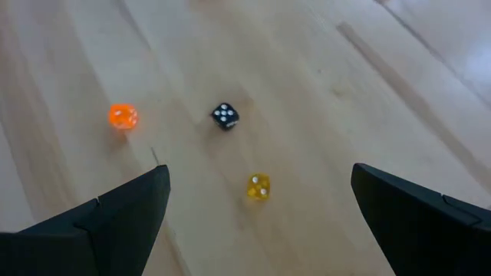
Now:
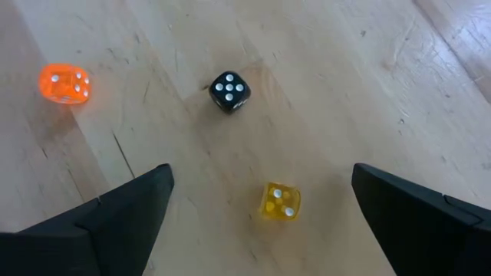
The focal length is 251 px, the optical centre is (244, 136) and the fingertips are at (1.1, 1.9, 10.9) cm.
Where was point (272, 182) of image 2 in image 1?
[254, 174]
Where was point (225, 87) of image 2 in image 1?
[221, 113]
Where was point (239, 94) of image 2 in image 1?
[230, 117]
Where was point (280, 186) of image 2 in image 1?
[257, 175]
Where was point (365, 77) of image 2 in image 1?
[321, 101]
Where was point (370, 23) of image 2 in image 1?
[325, 64]
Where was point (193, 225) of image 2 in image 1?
[201, 206]
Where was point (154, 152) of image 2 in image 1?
[177, 159]
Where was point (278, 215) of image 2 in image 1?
[257, 196]
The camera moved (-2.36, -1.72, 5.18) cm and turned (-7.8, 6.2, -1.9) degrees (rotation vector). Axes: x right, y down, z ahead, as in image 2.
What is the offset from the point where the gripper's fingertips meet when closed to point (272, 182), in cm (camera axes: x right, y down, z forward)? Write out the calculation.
In image 1: (254, 174)
Lens distortion: small
Corrected for the turn = (254, 174) rotated by (7.8, -6.2, 1.9) degrees = (226, 139)
Shift in x = 226 - 272 = -46 px
Pixels from centre = 226 - 244 = -18 px
Depth = (focal length * move right - pixels from centre * move ahead) / shift = (251 * (-2.36) - (-18) * 5.18) / (-46) = (-592.36 - (-93.24)) / (-46) = -499.12 / (-46) = 10.9 cm
Right of the camera = (x - centre x) * depth / focal length = (272 - 244) * 10.9 / 251 = 1.2 cm
Down from the camera = (y - centre y) * depth / focal length = (182 - 136) * 10.9 / 251 = 2.0 cm
From the fingertips = (right, down, depth) - fingertips = (1.2, 2.0, 10.9) - (1.1, 1.9, 10.9) = (0.1, 0.1, 0.0) cm
Between the fingers? yes
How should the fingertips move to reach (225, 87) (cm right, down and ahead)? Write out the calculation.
In image 1: (221, 113)
Lens distortion: small
Corrected for the turn = (221, 113) rotated by (7.8, -6.2, 1.9) degrees = (194, 76)
Shift in x = 194 - 225 = -31 px
Pixels from centre = 194 - 244 = -50 px
Depth = (focal length * move right - pixels from centre * move ahead) / shift = (251 * (-2.36) - (-50) * 5.18) / (-31) = (-592.36 - (-259)) / (-31) = -333.36 / (-31) = 10.8 cm
Right of the camera = (x - centre x) * depth / focal length = (225 - 244) * 10.8 / 251 = -0.8 cm
Down from the camera = (y - centre y) * depth / focal length = (87 - 136) * 10.8 / 251 = -2.1 cm
From the fingertips = (right, down, depth) - fingertips = (-0.8, -2.1, 10.8) - (1.1, 1.9, 10.9) = (-1.9, -4.0, -0.1) cm
Between the fingers? no
